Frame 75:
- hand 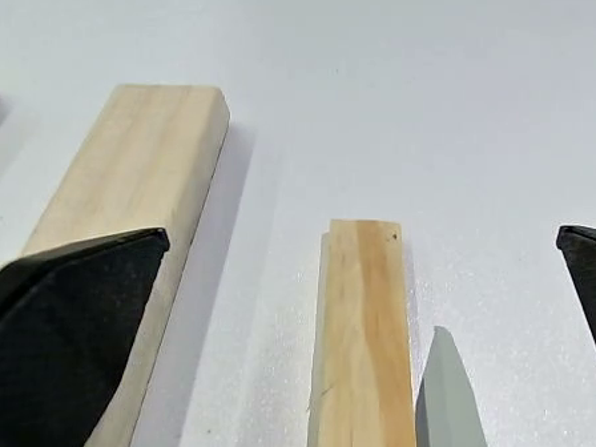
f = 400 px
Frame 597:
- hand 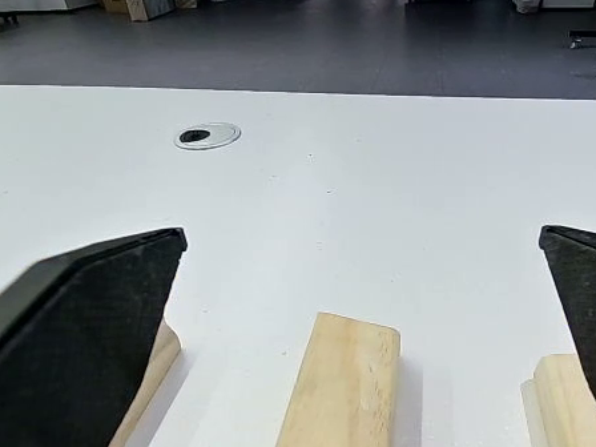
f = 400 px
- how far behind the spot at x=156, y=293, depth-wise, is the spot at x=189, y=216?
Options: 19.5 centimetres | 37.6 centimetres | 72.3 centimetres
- 19.5 centimetres
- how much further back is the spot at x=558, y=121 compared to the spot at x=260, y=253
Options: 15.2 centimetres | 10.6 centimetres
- 10.6 centimetres
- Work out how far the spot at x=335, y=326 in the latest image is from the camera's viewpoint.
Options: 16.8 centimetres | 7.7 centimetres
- 16.8 centimetres
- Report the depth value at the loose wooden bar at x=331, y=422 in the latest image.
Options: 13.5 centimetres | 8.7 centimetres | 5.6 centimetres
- 13.5 centimetres
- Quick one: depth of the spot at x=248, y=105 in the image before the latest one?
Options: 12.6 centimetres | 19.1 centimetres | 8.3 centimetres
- 19.1 centimetres
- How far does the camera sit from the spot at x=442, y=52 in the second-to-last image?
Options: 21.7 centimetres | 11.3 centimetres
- 21.7 centimetres
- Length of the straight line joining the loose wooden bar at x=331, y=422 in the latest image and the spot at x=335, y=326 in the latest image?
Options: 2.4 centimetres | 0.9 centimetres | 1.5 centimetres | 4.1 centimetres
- 4.1 centimetres
